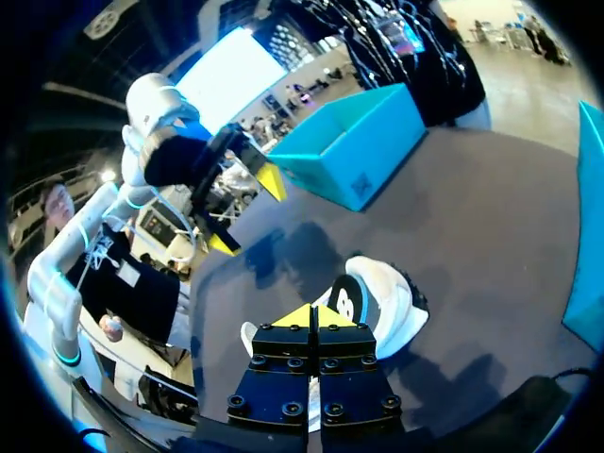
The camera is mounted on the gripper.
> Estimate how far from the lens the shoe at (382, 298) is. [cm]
15.6 centimetres from the camera.
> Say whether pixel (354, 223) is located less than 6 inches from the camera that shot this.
no
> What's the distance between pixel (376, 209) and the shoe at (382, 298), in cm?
Roughly 24.0 centimetres in a straight line.
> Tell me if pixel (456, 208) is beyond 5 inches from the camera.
yes
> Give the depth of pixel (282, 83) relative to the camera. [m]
Pixel (282, 83) sits about 4.793 metres away.
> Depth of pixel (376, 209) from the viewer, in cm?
I'd say 36.6 centimetres.
